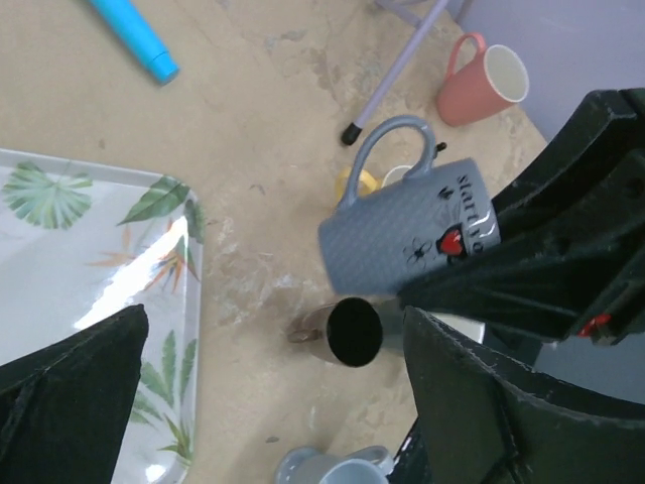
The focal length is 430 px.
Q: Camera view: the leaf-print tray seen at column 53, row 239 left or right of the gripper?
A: left
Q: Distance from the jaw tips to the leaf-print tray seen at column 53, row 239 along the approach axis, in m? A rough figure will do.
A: 0.18 meters
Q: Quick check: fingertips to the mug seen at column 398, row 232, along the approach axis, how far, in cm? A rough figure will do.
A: 7 centimeters
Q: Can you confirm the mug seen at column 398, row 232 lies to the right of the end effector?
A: yep
